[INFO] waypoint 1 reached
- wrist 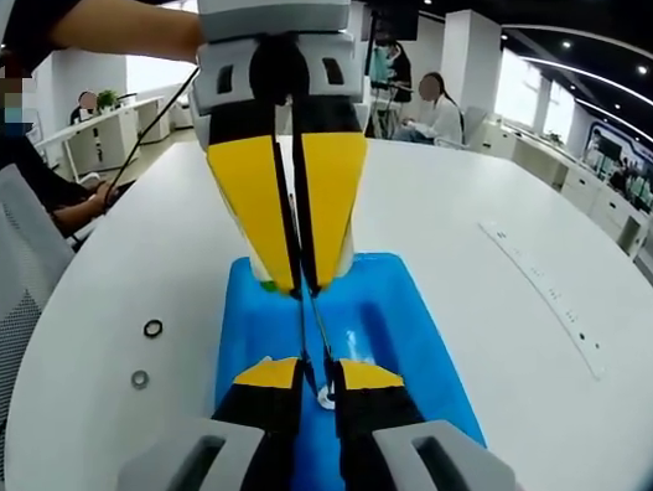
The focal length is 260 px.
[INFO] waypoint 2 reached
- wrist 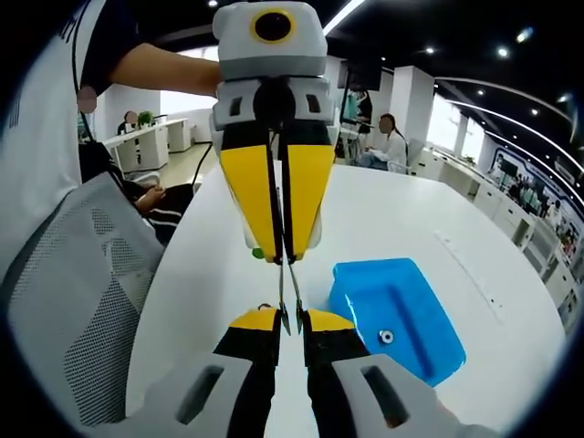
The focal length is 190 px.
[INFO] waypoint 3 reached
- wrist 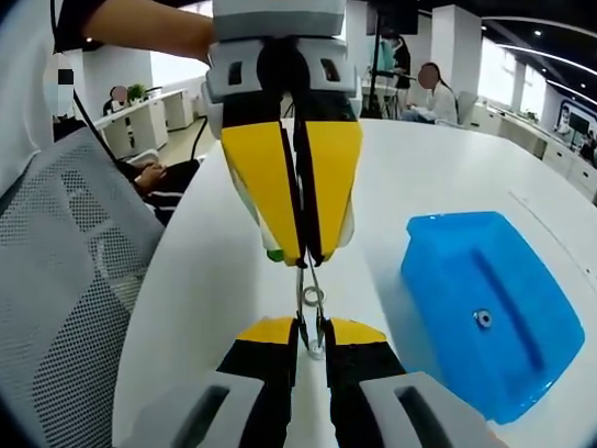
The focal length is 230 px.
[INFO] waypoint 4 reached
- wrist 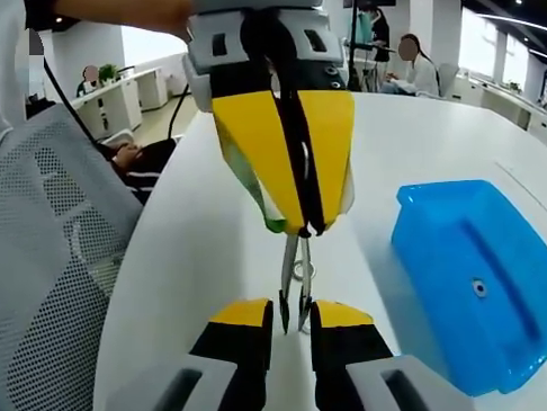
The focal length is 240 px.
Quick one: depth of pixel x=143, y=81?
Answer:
Approx. 3098 mm
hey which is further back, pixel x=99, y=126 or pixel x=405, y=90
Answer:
Pixel x=99, y=126
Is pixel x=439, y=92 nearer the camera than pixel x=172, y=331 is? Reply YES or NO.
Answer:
NO
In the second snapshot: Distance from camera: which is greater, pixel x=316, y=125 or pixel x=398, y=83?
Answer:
Pixel x=398, y=83
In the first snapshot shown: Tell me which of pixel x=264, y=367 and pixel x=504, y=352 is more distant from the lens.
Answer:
Pixel x=504, y=352
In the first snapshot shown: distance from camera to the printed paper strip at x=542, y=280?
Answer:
Approx. 257 mm
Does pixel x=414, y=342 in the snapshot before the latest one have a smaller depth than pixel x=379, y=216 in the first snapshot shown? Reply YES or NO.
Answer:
YES
